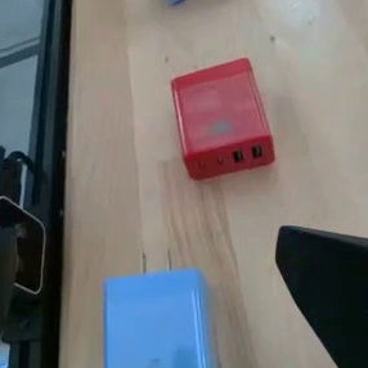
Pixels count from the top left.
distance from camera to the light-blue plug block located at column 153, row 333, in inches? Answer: The light-blue plug block located at column 153, row 333 sits about 7.0 inches away.
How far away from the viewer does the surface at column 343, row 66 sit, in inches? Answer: It's roughly 10.1 inches from the lens.
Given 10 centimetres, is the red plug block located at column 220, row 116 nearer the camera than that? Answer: No
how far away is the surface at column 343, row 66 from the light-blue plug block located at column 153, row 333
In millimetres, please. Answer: 183 millimetres or so.
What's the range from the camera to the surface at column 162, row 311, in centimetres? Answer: That's 18.1 centimetres.
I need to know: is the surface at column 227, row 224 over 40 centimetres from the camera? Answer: No
